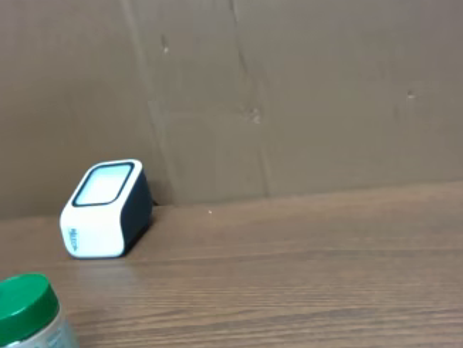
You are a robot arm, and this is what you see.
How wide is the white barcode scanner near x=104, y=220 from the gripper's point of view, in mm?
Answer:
Best guess: 115 mm.
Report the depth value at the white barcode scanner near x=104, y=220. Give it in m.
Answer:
0.561 m, roughly.
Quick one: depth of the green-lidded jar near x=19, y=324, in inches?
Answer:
About 13.6 in.
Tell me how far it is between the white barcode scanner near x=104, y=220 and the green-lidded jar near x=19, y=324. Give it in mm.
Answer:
Around 230 mm, point to point.
